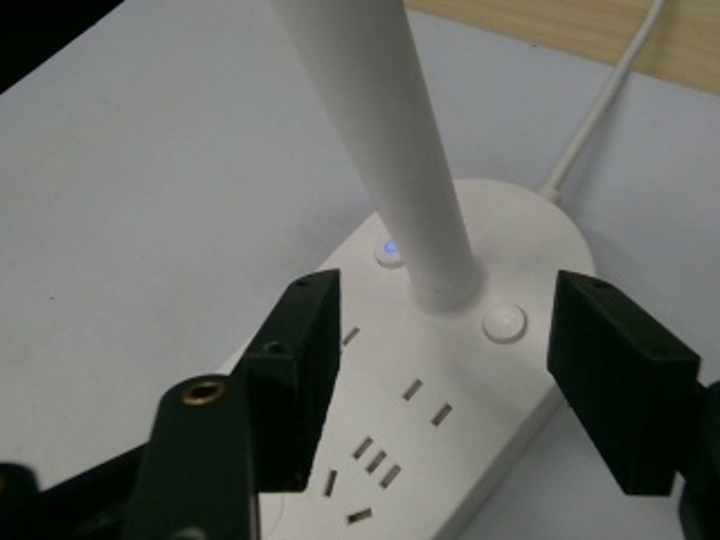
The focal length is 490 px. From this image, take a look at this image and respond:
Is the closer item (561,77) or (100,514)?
(100,514)

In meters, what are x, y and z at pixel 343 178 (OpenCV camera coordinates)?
(-0.008, -0.048, 0.261)

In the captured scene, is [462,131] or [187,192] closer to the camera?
[462,131]

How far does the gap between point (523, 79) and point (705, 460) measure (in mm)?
235

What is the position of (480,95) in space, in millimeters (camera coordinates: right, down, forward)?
(65, -94, 260)

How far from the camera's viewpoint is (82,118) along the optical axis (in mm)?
393

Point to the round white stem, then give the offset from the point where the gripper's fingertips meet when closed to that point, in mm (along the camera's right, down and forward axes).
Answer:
[394, 145], offset (-10, -34, -5)

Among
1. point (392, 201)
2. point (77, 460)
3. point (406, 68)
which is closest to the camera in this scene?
point (406, 68)

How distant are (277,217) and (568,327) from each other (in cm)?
19.3

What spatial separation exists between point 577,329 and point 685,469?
0.096 ft

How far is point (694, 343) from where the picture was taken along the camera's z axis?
164mm

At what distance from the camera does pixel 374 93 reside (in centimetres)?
9.6

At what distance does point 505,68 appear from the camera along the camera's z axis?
264 mm

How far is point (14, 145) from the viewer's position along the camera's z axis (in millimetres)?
406

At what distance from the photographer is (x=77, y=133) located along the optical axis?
38.2 centimetres

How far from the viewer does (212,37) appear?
390mm

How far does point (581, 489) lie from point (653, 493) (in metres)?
0.09

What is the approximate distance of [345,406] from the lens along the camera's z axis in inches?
6.48
